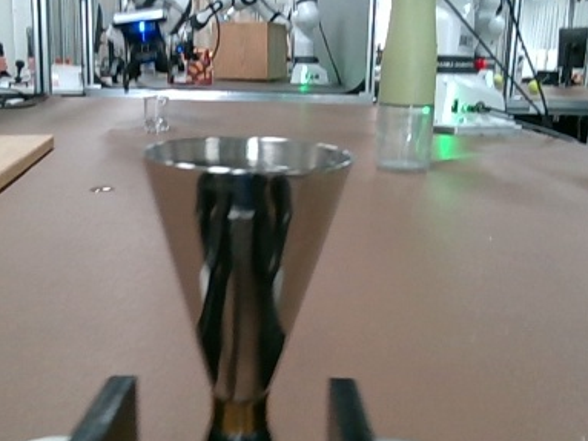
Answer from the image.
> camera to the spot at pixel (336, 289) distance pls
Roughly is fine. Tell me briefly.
The camera sees the spot at pixel (336, 289) at a depth of 36 centimeters.
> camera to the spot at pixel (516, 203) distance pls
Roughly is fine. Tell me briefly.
The camera sees the spot at pixel (516, 203) at a depth of 60 centimeters.
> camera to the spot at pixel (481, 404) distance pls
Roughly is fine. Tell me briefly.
The camera sees the spot at pixel (481, 404) at a depth of 25 centimeters.
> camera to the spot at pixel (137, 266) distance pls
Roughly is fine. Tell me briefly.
The camera sees the spot at pixel (137, 266) at a depth of 39 centimeters.
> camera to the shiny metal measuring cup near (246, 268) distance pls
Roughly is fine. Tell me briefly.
The camera sees the shiny metal measuring cup near (246, 268) at a depth of 13 centimeters.
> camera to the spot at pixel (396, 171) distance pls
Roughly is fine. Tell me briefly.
The camera sees the spot at pixel (396, 171) at a depth of 75 centimeters.
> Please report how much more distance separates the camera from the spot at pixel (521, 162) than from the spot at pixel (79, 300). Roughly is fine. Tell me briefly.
Depth-wise, the spot at pixel (521, 162) exceeds the spot at pixel (79, 300) by 53 centimeters.
